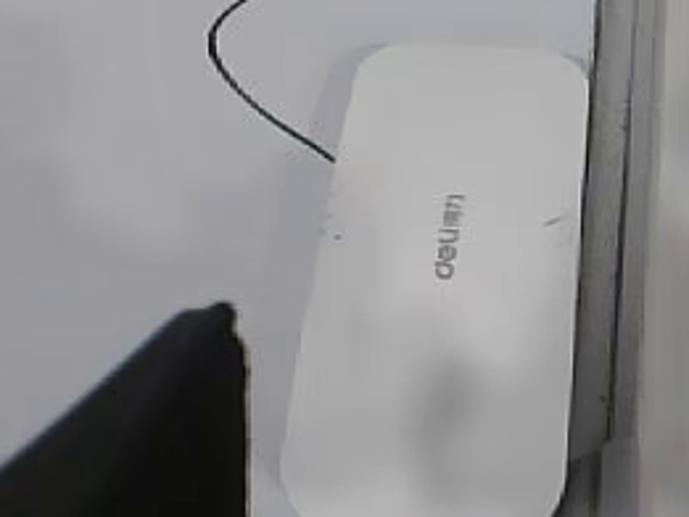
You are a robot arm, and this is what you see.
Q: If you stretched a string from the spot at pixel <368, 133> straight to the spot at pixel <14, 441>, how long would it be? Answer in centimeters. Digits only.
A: 11.0
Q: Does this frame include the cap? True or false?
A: false
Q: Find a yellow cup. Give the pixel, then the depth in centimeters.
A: not in the image
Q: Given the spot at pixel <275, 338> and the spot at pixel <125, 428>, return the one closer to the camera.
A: spot at pixel <125, 428>
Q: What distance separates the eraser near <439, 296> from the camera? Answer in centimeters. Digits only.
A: 29.6
